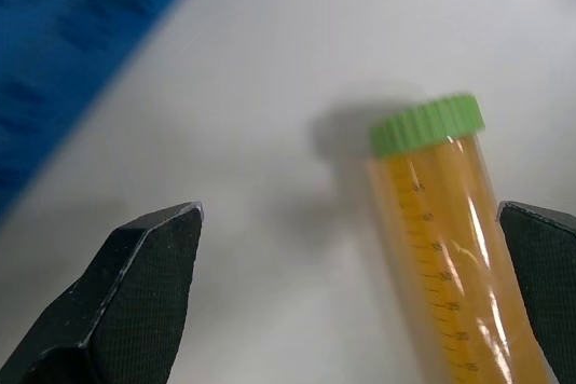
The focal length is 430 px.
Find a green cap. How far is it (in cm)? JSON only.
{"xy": [448, 119], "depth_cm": 12.2}
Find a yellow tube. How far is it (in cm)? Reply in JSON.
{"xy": [436, 184], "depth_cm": 12.4}
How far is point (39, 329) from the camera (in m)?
0.059
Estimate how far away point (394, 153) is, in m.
0.126
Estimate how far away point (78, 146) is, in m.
0.135
